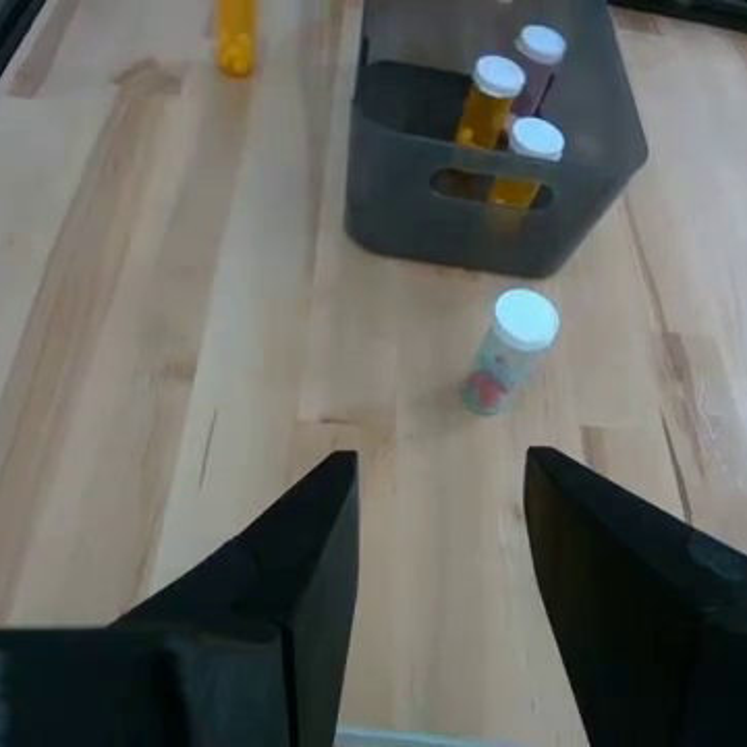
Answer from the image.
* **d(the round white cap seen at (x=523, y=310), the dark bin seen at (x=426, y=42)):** 26.2 cm
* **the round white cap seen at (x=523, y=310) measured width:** 2.6 cm
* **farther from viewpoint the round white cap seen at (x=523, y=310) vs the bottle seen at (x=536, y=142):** The bottle
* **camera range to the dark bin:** 44.3 cm
